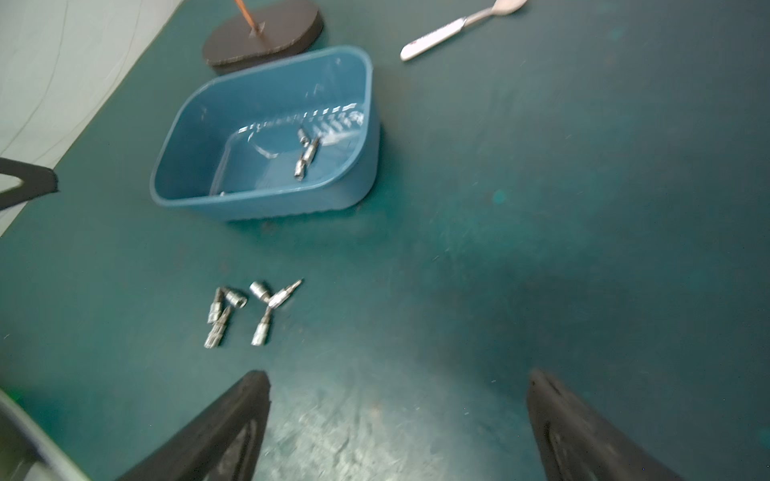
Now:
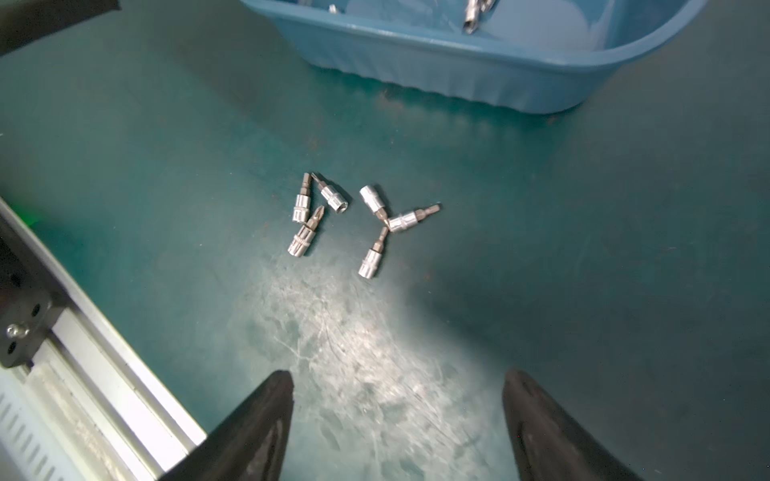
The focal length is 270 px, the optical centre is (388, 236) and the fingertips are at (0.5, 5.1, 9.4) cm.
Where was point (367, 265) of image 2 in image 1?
[258, 335]
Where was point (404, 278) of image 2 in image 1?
[285, 337]
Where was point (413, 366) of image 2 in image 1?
[297, 401]
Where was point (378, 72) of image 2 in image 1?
[250, 214]
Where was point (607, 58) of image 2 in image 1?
[346, 166]
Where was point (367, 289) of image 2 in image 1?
[262, 355]
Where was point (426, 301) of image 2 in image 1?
[302, 347]
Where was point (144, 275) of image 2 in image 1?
[104, 407]
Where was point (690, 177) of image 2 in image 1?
[436, 214]
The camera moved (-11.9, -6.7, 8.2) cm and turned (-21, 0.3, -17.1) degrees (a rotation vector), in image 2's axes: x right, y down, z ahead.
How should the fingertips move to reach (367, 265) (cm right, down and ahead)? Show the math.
Match in image 1: (258, 335)
Lens distortion: small
Corrected for the turn = (258, 335) rotated by (21, -0.3, 17.1) degrees = (253, 193)
Disparity in x = 253 - 367 = -114 px
Pixels from centre = 253 - 388 = -135 px
Depth = (focal length · move right - pixels from centre · move ahead) / disparity = (270 · (-11.9) - (-135) · 8.2) / (-114) = (-3213 - (-1107)) / (-114) = -2106 / (-114) = 18.5 cm
Right of the camera ≈ -1.5 cm
Down from the camera ≈ 1.8 cm
Offset = (right, down, depth) - fingertips = (-1.5, 1.8, 18.5) - (0.5, 5.1, 9.4) = (-2.0, -3.3, 9.1) cm
If I closed now, would that point be between the fingertips? no
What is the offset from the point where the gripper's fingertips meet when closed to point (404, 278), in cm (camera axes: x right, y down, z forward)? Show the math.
Match in image 1: (285, 337)
Lens distortion: small
Corrected for the turn = (285, 337) rotated by (21, -0.3, 17.1) degrees = (278, 202)
Disparity in x = 278 - 404 = -126 px
Pixels from centre = 278 - 388 = -110 px
Depth = (focal length · move right - pixels from centre · move ahead) / disparity = (270 · (-11.9) - (-110) · 8.2) / (-126) = (-3213 - (-902)) / (-126) = -2311 / (-126) = 18.3 cm
Right of the camera ≈ 1.0 cm
Down from the camera ≈ 2.6 cm
Offset = (right, down, depth) - fingertips = (1.0, 2.6, 18.3) - (0.5, 5.1, 9.4) = (0.5, -2.5, 8.9) cm
If I closed now, would that point be between the fingertips? no
